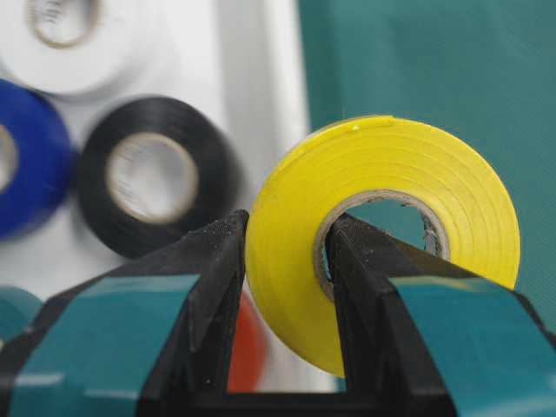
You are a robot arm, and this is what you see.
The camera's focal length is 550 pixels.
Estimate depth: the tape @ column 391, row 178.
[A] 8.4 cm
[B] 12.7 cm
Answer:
B
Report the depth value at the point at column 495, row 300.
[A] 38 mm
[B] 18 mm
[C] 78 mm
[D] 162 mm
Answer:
C
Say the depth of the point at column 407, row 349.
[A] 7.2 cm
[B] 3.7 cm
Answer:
A
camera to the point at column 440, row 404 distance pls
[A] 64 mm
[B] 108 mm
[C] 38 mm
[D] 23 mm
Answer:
A
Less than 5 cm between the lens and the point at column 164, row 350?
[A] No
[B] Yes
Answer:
A
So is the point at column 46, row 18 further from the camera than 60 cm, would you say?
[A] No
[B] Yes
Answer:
A
